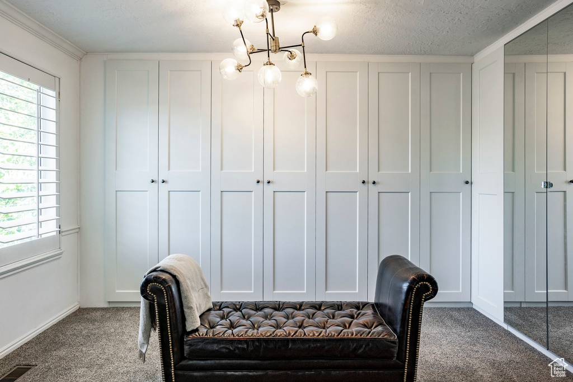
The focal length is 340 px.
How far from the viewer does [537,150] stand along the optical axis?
246cm

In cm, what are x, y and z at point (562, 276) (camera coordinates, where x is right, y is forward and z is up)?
(178, 221, -55)

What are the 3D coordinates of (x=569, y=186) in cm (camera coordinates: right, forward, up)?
(179, 217, 3)

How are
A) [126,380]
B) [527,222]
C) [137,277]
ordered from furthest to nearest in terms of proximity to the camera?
[137,277]
[527,222]
[126,380]

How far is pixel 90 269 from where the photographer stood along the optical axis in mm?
3365

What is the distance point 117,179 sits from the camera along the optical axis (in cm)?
335

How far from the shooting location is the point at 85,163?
335cm

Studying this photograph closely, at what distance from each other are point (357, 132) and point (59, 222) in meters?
2.87

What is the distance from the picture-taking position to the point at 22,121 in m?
2.60

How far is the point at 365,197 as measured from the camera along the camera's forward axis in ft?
11.1

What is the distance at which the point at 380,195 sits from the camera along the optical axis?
341cm

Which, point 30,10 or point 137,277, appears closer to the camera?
point 30,10

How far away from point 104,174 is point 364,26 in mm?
2728

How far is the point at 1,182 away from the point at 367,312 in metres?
2.60

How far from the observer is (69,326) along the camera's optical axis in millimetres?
2938

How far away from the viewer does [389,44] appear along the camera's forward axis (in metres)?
3.12

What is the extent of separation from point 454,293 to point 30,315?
3772 mm

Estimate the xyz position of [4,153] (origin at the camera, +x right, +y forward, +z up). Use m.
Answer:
(-1.92, 2.34, 0.26)

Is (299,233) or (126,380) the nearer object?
(126,380)

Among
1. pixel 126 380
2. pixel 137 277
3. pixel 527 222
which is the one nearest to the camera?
pixel 126 380

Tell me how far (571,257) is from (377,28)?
6.96 feet

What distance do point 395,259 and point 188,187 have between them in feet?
6.78

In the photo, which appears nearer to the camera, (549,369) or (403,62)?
(549,369)
